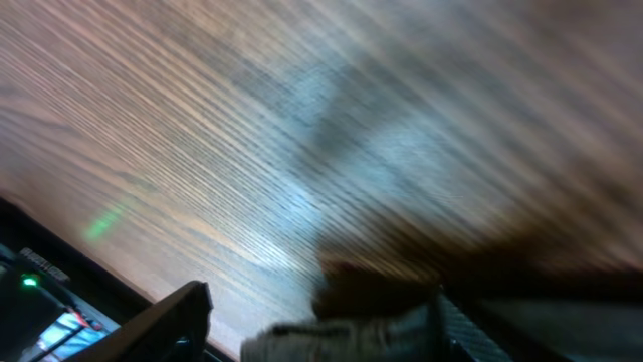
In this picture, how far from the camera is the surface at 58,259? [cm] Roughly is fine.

29 centimeters

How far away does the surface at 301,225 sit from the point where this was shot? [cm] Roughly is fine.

12 centimeters

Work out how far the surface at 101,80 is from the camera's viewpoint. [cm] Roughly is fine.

12 centimeters

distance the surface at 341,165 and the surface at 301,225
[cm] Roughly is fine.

4 centimeters

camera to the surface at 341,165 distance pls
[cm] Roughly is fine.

9 centimeters

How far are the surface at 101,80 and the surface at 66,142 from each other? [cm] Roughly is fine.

7 centimeters

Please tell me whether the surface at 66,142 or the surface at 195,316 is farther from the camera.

The surface at 66,142

